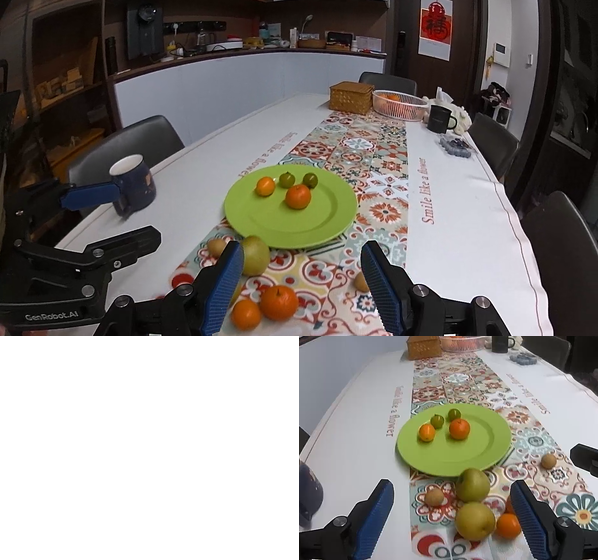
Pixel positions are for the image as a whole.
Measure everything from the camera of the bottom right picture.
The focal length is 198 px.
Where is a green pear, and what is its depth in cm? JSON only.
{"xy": [473, 484], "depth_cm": 25.2}
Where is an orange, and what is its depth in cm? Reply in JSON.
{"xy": [507, 526], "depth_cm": 21.5}
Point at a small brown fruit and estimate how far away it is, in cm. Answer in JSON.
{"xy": [434, 497], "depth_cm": 26.5}
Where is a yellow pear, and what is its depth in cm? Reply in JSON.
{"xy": [474, 520], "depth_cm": 20.9}
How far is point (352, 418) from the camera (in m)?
0.502
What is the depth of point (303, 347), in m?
0.961
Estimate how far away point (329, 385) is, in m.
1.338
